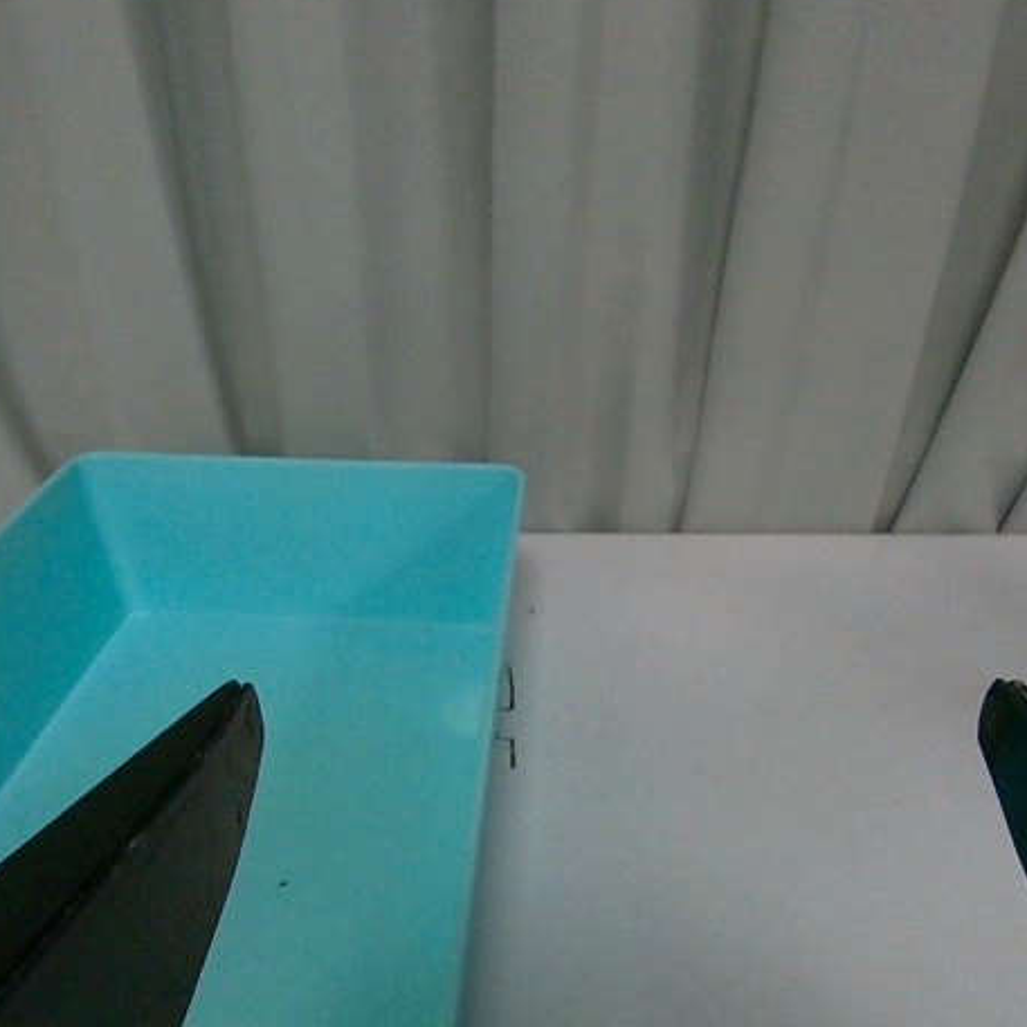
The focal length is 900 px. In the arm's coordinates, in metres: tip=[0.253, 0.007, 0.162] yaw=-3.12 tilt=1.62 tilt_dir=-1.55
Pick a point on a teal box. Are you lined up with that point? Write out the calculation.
Teal box: at (502, 601)
Where the gripper would land if lowered straight down: below the picture
Error right in the picture ≈ -0.015 m
Error up in the picture ≈ 0.246 m
Picture right, in the arm's axes = (cos(yaw), sin(yaw)) = (cos(-3.12), sin(-3.12)) = (-1.000, -0.022)
Picture up, in the arm's axes = (-sin(yaw), cos(yaw)) = (0.022, -1.000)
Move = error right · picture right + error up · picture up = -0.015 · (-1.000, -0.022) + 0.246 · (0.022, -1.000) = (0.020, -0.246) m
Goal = tip + move = (0.253, 0.007) + (0.020, -0.246) = (0.273, -0.239) m
Length of the move = √(0.020² + (-0.246)²) = 0.247 m
Lined up (within 0.02 m)? 0.247 ≥ 0.02, so no
